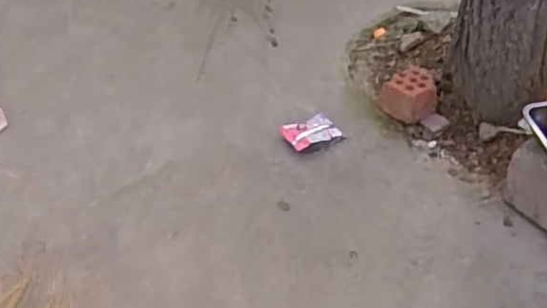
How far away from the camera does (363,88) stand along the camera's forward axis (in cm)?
165.7

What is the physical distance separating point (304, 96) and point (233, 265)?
48.9 centimetres

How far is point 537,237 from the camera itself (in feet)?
4.42

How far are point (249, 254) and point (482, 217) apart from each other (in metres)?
0.51

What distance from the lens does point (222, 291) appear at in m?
1.33

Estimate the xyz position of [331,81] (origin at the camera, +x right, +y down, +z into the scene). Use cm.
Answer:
(15.1, -19.1, 166.3)

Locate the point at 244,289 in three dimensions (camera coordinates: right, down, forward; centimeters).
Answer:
(-6.0, 27.8, 132.6)

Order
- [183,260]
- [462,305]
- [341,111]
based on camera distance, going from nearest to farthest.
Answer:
[462,305]
[183,260]
[341,111]

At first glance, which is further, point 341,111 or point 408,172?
point 341,111

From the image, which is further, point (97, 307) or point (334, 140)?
point (334, 140)

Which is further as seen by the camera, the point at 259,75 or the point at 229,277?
the point at 259,75

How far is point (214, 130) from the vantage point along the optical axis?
1.72m

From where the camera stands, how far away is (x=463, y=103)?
1569 mm

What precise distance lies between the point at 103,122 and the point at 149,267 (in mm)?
604

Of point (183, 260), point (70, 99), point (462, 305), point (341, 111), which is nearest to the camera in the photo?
point (462, 305)

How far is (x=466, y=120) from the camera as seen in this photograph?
5.191 ft

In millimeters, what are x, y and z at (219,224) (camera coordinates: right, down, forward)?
(-123, 160, 1475)

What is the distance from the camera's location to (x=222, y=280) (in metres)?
1.35

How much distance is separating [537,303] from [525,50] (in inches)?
22.65

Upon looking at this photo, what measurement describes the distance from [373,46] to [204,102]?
0.50m

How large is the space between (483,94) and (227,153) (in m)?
0.65

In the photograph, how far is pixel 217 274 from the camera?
135.7 cm

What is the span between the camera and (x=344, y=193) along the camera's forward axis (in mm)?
1399
